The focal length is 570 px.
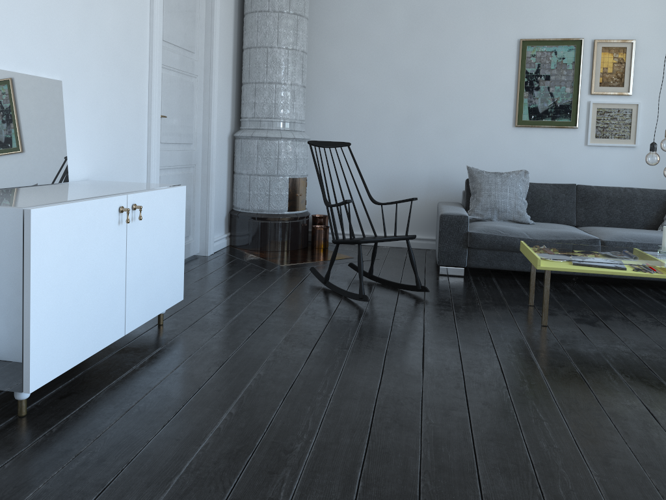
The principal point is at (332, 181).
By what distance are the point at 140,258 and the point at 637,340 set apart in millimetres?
2583

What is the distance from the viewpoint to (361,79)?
5607mm

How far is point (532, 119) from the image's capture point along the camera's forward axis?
5.37m

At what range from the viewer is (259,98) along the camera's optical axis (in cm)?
514

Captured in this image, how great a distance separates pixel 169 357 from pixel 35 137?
1.17 m

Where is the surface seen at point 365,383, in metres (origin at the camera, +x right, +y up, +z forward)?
(0.14, -0.83, 2.37)

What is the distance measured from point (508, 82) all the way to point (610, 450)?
13.1 ft

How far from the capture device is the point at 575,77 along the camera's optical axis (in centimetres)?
527

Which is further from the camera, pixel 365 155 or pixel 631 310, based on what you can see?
pixel 365 155

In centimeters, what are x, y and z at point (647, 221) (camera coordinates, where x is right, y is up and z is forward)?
(265, -33, 482)

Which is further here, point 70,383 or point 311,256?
point 311,256

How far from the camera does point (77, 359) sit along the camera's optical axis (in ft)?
7.02

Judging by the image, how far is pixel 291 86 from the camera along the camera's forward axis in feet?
17.0

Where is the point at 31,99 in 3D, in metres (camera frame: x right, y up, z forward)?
(-1.38, 0.38, 2.61)

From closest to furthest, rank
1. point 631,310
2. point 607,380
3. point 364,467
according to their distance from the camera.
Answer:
point 364,467 < point 607,380 < point 631,310

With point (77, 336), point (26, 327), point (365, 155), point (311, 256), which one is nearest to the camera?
point (26, 327)

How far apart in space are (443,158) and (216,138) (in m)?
2.15

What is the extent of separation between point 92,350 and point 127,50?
6.25 feet

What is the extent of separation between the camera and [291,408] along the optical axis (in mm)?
2114

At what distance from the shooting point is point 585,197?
195 inches

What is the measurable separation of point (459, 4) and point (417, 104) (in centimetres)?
101

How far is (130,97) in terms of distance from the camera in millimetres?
3506

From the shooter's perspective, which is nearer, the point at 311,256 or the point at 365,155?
the point at 311,256
